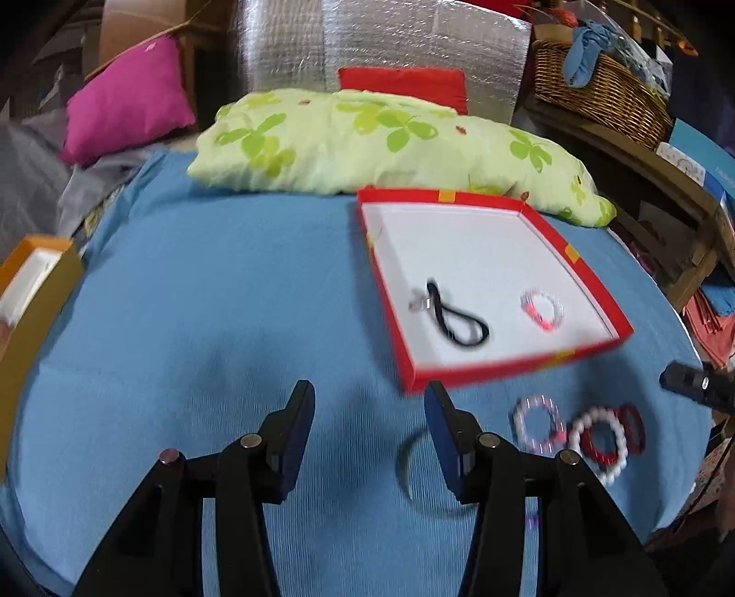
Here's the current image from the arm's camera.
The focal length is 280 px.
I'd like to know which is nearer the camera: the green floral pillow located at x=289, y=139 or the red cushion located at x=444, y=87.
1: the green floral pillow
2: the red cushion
1
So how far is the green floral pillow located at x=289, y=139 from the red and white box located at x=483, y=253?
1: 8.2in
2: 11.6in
2
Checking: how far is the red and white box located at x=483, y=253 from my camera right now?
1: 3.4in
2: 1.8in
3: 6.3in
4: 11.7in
4
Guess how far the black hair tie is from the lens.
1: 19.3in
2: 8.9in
2
